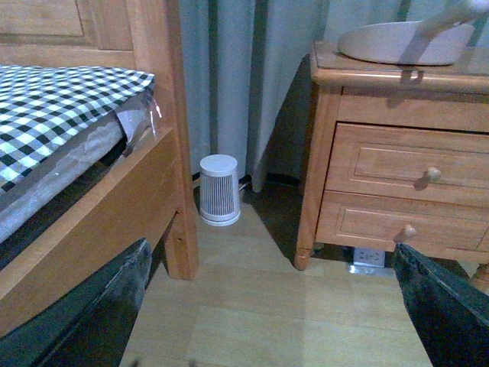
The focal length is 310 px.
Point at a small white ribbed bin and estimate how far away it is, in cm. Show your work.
Pixel: (219, 189)
Opposite edges: (220, 154), (220, 225)
Size in pixels = 225 - 154 = 71 px
Physical size: about 21.5 cm
Distance from the camera = focal length * physical size / size in pixels = 310 * 21.5 / 71 = 93.9 cm
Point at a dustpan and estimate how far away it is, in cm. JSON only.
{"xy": [405, 43], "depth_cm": 49.6}
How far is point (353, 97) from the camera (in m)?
0.52
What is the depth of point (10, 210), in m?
0.24
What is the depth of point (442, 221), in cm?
60.7
